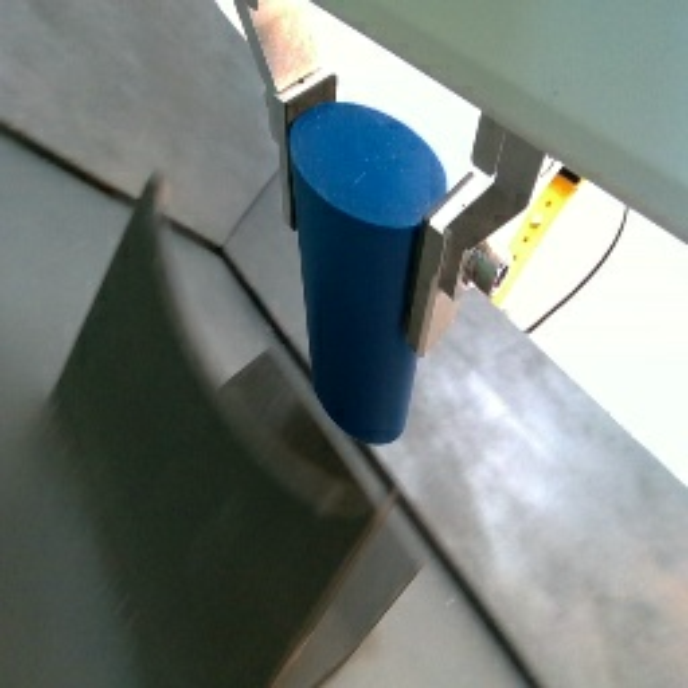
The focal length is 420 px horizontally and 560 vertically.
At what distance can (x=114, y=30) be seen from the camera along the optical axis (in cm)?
34.9

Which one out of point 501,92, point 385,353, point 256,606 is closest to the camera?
point 501,92

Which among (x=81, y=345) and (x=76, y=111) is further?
(x=76, y=111)

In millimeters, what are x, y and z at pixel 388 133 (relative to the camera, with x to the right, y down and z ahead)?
(16, -50, 131)

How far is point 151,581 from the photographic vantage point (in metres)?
0.124

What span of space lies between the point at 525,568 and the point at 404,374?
21.3cm

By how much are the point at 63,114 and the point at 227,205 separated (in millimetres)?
168

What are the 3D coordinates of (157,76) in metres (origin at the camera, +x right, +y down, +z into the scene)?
(-0.164, -0.187, 0.384)

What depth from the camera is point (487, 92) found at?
72mm

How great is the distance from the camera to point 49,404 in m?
0.157

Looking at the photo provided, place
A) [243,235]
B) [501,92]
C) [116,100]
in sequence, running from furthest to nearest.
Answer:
[243,235] > [116,100] > [501,92]

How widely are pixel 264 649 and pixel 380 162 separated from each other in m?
0.102

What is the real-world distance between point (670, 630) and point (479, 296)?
0.251 m

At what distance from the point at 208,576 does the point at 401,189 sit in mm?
95

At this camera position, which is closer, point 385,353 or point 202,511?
point 202,511

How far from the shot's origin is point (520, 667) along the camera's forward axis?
10.58 inches

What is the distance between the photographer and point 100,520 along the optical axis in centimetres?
13.8

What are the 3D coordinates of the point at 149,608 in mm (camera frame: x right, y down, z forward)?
(-55, 58, 124)

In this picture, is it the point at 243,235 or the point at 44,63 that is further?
the point at 243,235

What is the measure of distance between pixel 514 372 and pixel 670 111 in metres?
0.356

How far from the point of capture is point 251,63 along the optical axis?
1.624 feet

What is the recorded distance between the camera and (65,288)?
0.215 metres

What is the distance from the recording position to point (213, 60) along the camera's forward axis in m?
0.444
